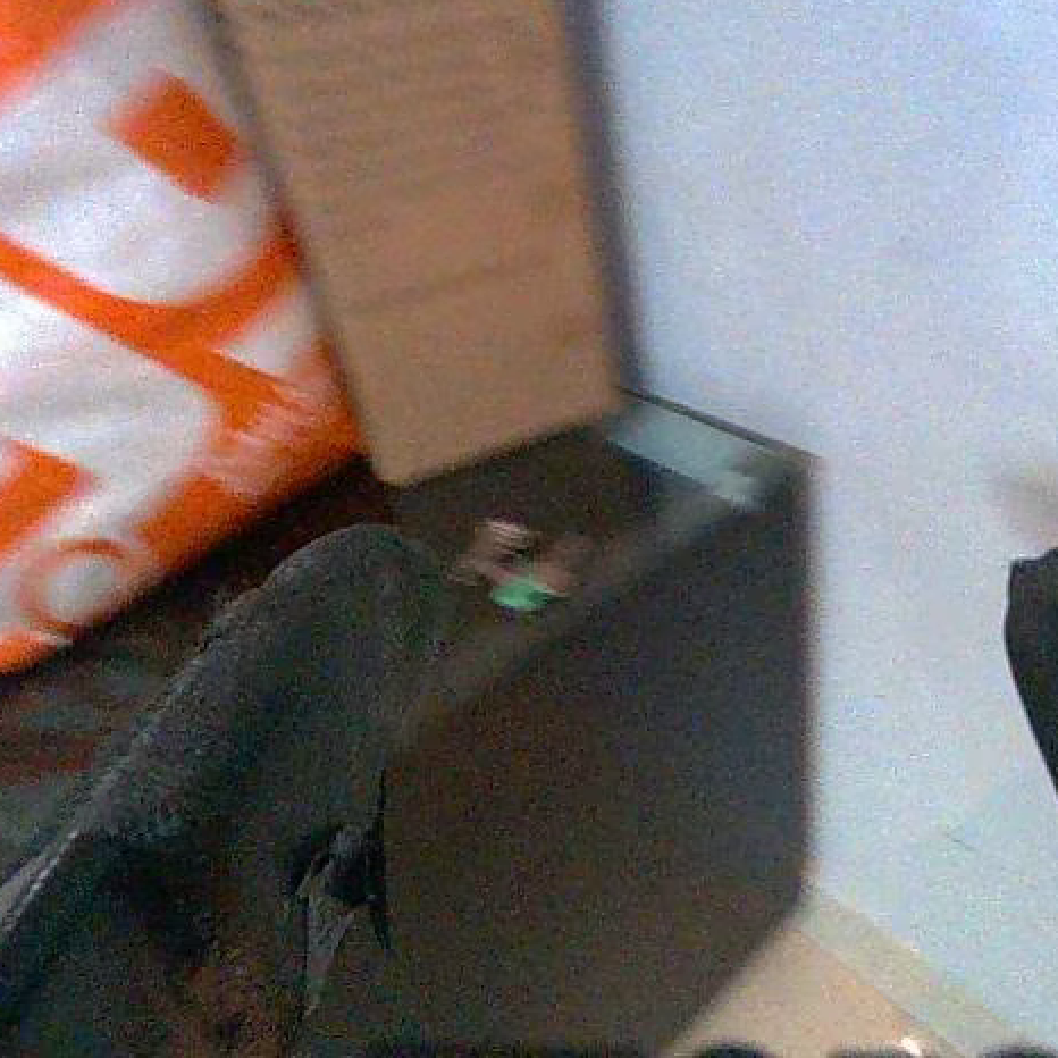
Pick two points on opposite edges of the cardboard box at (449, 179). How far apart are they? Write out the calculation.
Physical size ~ 17.2 cm
Edge pixels: (298, 229), (581, 136)
Size in pixels = sqrt((581 - 298)**2 + (229 - 136)**2) = 298 px
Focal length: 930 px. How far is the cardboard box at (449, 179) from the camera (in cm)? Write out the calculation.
Depth = focal length * physical size / size in pixels = 930 * 17.2 / 298 = 53.7 cm
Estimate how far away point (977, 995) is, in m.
0.81
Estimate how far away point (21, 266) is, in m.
0.43
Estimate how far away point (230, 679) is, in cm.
6.7
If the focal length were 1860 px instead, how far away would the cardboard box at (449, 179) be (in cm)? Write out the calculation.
Depth = focal length * physical size / size in pixels = 1860 * 17.2 / 298 = 107.4 cm
